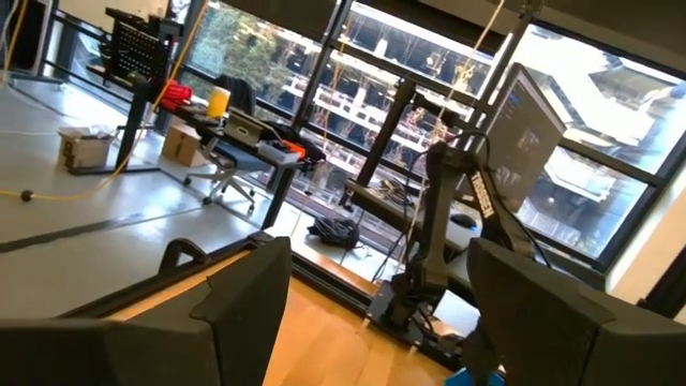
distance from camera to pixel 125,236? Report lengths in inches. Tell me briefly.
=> In camera coordinates, pixel 125,236 has a depth of 82.9 inches.
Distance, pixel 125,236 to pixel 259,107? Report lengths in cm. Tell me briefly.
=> Straight-line distance, pixel 125,236 to pixel 259,107: 210.8 centimeters.
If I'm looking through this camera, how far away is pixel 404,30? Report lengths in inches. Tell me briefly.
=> Pixel 404,30 is at a depth of 131.1 inches.
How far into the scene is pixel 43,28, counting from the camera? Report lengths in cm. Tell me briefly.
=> The camera sees pixel 43,28 at a depth of 364.9 centimeters.
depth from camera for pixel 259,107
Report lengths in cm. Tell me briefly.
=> Relative to the camera, pixel 259,107 sits at a depth of 378.3 centimeters.
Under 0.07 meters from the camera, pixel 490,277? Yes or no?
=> no
